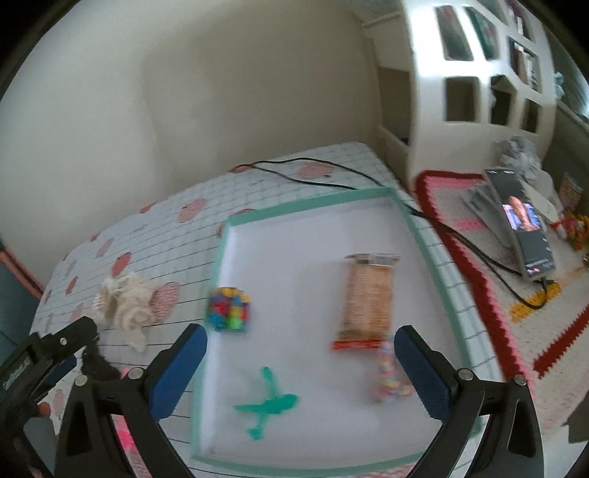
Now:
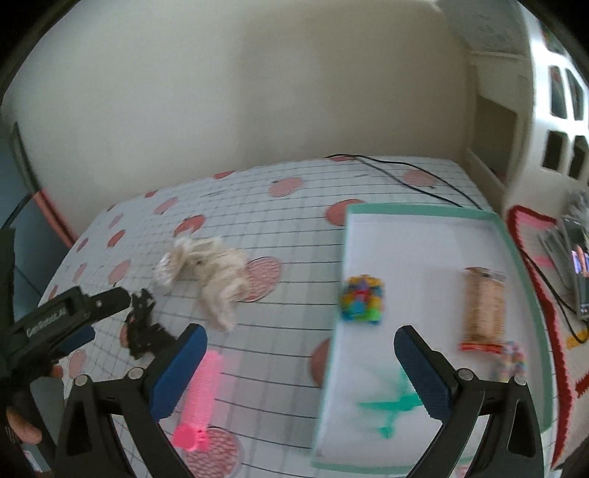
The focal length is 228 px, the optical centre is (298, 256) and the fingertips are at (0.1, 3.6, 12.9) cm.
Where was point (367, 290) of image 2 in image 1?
[224, 302]
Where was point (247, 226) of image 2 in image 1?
[159, 256]
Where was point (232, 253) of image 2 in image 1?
[137, 286]
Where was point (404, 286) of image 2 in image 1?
[276, 289]
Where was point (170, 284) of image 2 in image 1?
[104, 320]
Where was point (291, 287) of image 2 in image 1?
[184, 307]
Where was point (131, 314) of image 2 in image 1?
[84, 352]
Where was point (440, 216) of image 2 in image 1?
[327, 206]
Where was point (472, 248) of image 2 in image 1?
[362, 231]
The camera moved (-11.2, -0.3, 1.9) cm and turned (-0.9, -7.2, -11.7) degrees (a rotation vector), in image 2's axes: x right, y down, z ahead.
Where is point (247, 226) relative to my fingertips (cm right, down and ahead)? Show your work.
Same point in image 1: (159, 256)
Lens distortion: too large to triangulate
Depth ≈ 35.1 cm
Right of the camera = (x - centre x) · depth / focal length = (247 - 298) · 35.1 / 228 = -7.9 cm
Down from the camera = (y - centre y) · depth / focal length = (226 - 256) · 35.1 / 228 = -4.6 cm
Offset = (right, down, depth) - fingertips = (-7.9, -4.6, 35.1) - (0.1, 3.6, 12.9) = (-8.0, -8.2, 22.2) cm
Between the fingers? no
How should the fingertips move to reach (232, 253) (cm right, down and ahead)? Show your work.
Same point in image 1: (137, 286)
Lens distortion: too large to triangulate
Depth ≈ 26.1 cm
Right of the camera ≈ -7.8 cm
Down from the camera ≈ -0.3 cm
Offset = (right, down, depth) - fingertips = (-7.8, -0.3, 26.1) - (0.1, 3.6, 12.9) = (-7.9, -3.9, 13.2) cm
Between the fingers? no
